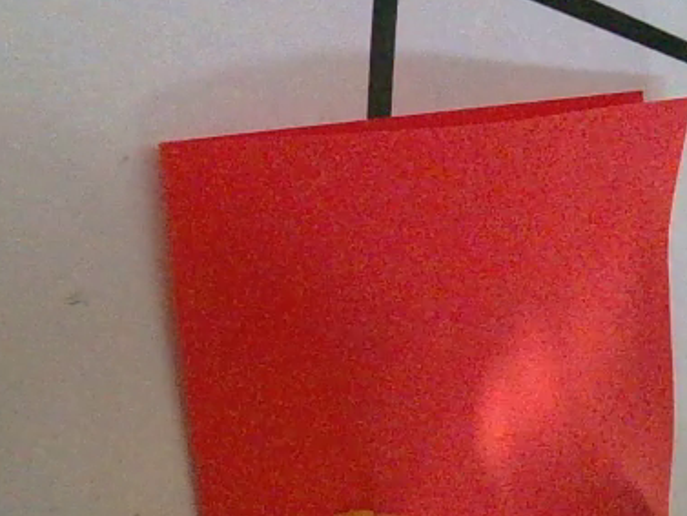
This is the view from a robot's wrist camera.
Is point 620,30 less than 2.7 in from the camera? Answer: no
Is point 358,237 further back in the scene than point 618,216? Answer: no
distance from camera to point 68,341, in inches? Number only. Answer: 2.7
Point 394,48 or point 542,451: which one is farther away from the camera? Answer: point 542,451
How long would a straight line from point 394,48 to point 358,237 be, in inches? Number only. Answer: 1.0
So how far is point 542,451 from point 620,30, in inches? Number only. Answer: 2.8
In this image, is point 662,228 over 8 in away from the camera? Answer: no
